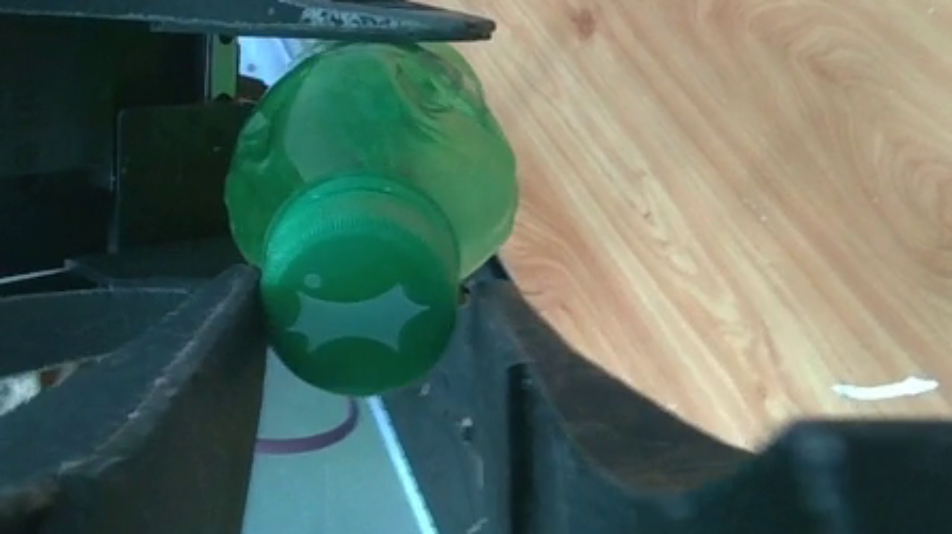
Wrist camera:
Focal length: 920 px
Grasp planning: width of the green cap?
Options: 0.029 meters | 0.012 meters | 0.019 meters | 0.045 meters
0.029 meters
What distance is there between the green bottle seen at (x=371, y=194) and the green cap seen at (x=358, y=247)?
0.010 meters
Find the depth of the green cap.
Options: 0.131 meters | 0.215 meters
0.131 meters
